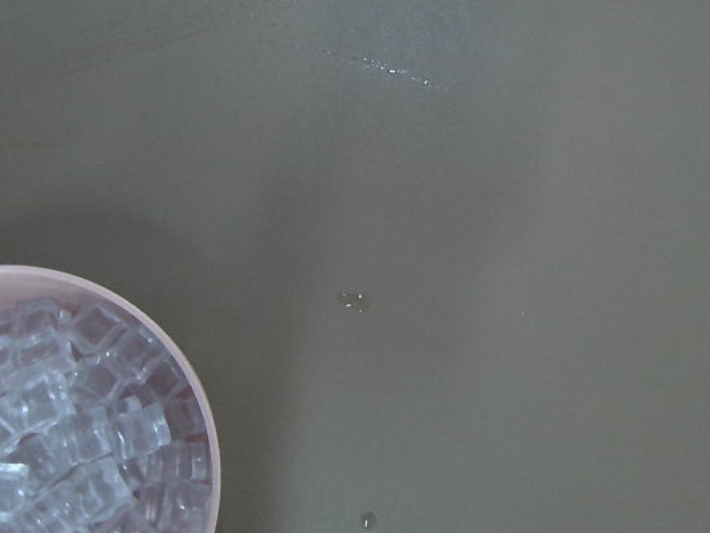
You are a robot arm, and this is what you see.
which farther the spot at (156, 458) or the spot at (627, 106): The spot at (627, 106)
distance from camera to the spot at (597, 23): 414 millimeters
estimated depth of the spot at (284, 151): 400 millimeters
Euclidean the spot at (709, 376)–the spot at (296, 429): 270 millimeters
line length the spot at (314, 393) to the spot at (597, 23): 314 millimeters
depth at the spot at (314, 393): 388 millimeters
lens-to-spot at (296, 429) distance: 386 millimeters
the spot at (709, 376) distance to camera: 396 millimeters
